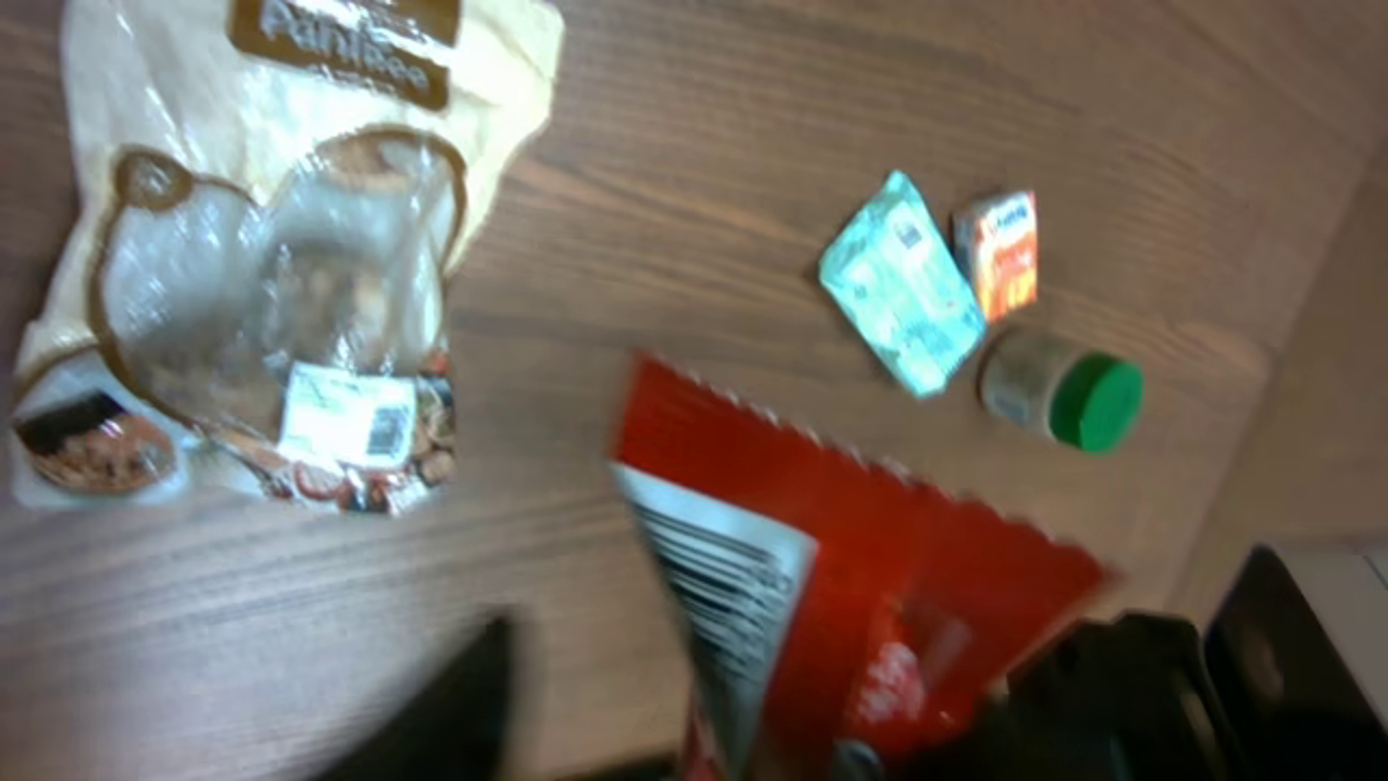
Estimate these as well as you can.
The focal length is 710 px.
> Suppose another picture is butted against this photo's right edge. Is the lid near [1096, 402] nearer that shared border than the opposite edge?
yes
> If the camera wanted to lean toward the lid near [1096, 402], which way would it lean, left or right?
right
